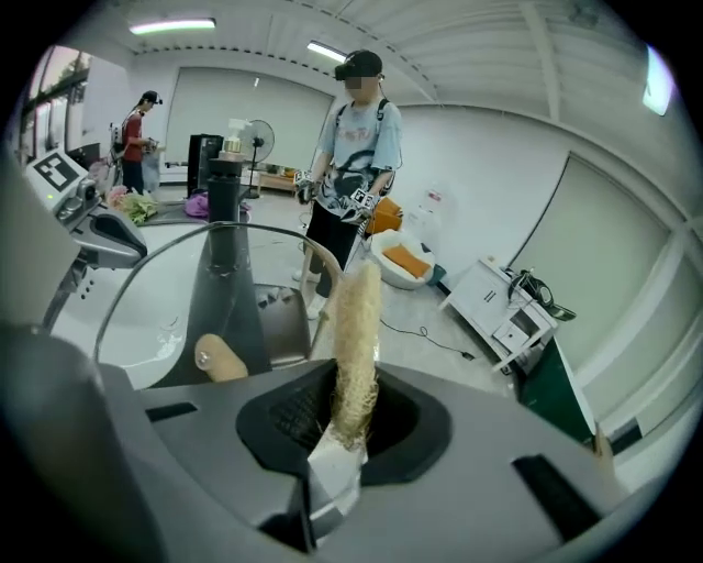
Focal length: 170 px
Let me know the depth of point (484, 167). Measure in meters. Reply in plain English.
Point (484, 167) sits about 1.63 m away.
Camera-to-point (434, 169) range in meters? Reply in plain English.
Estimated at 2.25 m.
Find a person. Give the pixel, then the depth in meters.
(352, 175), 0.81 m
